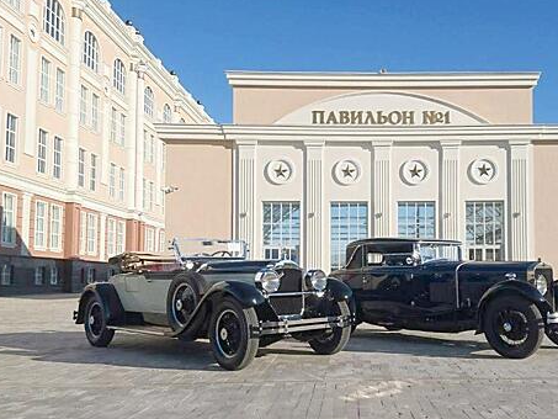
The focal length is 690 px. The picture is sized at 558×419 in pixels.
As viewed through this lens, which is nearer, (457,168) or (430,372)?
(430,372)

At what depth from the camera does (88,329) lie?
10.6 m

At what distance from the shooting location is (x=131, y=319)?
1001 cm

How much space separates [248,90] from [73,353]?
21.2m

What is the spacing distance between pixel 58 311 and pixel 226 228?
32.4ft

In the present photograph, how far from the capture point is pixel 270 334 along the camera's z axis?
8016 millimetres

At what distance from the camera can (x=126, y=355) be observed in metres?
9.56

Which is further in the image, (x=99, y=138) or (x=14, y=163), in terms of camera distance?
(x=99, y=138)

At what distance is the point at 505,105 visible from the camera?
29.4 meters

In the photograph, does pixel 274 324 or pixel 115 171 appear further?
pixel 115 171

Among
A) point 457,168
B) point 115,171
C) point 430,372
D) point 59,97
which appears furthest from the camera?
point 115,171

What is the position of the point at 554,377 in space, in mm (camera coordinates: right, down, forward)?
(3044, 1856, 7509)

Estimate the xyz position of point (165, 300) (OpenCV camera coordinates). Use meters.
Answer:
(-1.51, 1.20, 9.26)

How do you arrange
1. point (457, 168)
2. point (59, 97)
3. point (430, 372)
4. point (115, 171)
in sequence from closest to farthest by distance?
point (430, 372) < point (457, 168) < point (59, 97) < point (115, 171)

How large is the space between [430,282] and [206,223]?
18771 mm

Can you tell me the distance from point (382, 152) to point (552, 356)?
19.3 metres

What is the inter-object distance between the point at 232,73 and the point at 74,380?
23066mm

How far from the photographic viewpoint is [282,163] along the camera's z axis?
2808cm

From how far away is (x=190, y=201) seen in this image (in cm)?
2815

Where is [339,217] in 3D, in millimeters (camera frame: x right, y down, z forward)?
(2474, 327, 28220)

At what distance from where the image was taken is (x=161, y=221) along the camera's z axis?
54.7 metres

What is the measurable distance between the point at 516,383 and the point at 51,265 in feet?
98.1

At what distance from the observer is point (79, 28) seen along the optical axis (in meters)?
36.5
